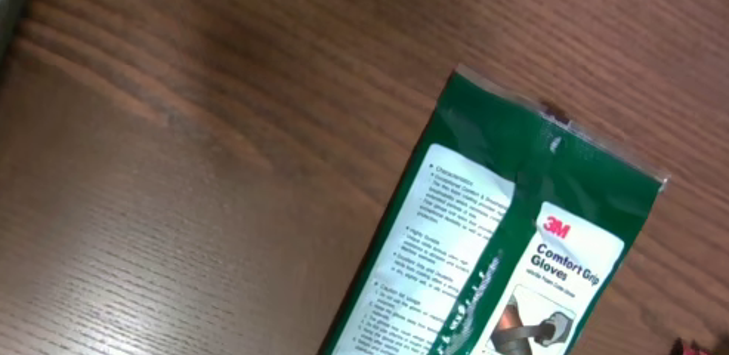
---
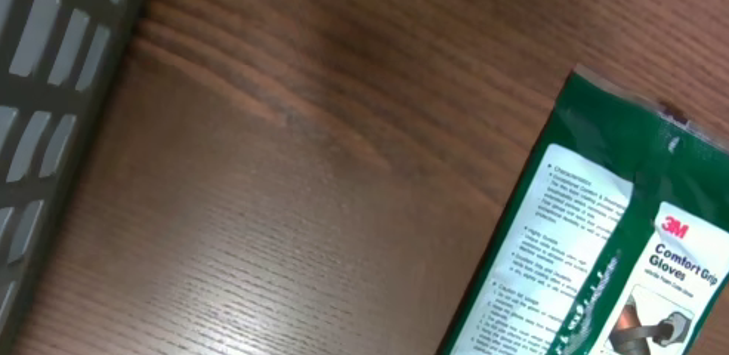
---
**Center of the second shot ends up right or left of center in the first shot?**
left

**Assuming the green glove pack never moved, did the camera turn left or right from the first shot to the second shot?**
left

